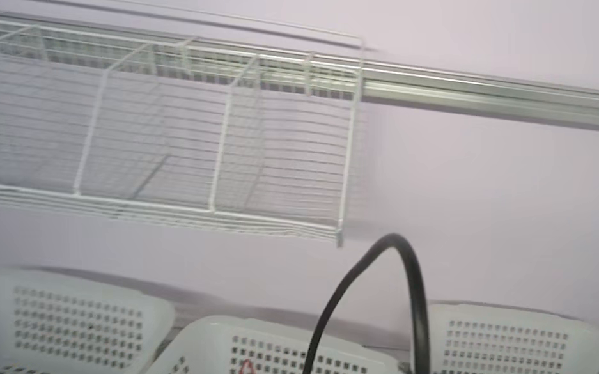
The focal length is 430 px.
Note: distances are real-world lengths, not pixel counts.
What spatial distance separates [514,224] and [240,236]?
0.365 meters

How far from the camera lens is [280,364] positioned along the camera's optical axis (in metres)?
0.538

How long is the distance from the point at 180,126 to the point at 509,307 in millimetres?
492

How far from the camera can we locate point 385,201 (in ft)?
1.801

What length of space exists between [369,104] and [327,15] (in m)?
0.103

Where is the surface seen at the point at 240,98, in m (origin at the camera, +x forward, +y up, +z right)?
(0.522, 0.097, -0.061)

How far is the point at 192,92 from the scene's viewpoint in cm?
53.4

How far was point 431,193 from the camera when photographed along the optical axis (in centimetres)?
52.6

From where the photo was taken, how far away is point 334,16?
17.50 inches

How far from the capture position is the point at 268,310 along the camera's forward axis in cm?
66.7

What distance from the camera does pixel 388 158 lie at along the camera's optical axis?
51.8cm

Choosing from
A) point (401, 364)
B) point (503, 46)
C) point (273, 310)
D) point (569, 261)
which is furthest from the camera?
point (273, 310)

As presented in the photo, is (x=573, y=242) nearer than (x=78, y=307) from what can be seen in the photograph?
Yes

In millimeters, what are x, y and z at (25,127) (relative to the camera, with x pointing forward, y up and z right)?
(598, 68, -303)

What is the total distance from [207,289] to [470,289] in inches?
14.64

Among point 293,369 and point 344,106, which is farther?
point 293,369

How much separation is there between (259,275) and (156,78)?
0.273 m

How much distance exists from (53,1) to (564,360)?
71.1 cm

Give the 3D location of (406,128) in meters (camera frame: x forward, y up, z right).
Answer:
(0.493, 0.066, 0.128)

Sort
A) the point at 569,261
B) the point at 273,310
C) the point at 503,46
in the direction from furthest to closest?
the point at 273,310, the point at 569,261, the point at 503,46

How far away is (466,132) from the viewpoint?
47.7cm

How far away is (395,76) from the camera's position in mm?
438

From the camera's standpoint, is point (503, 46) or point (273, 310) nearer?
point (503, 46)
